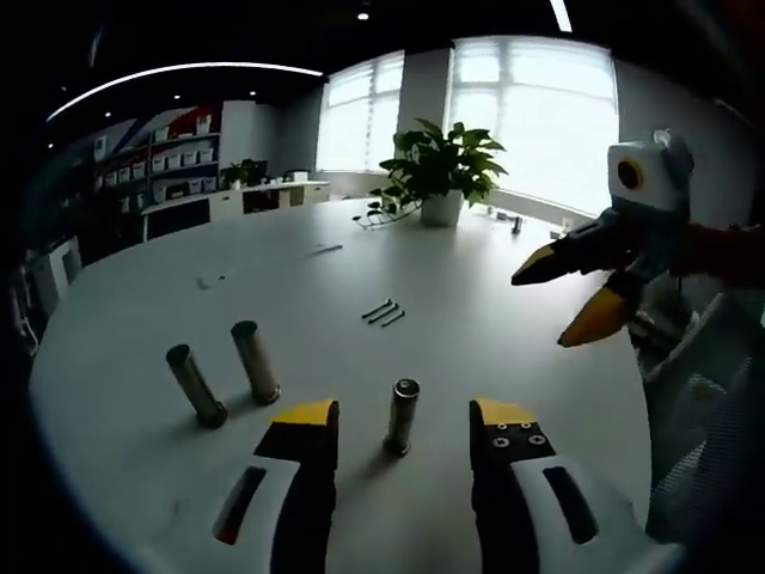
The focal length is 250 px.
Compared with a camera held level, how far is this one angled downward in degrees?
around 26 deg
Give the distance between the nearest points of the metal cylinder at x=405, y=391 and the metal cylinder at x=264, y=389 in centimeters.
around 8.8 centimeters
